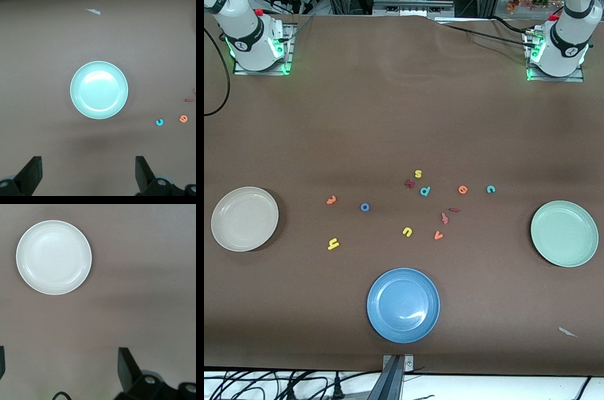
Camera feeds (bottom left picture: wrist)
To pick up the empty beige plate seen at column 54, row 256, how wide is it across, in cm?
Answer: About 19.8 cm, judging by the image.
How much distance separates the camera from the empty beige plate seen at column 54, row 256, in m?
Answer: The camera is 0.528 m from the empty beige plate seen at column 54, row 256.
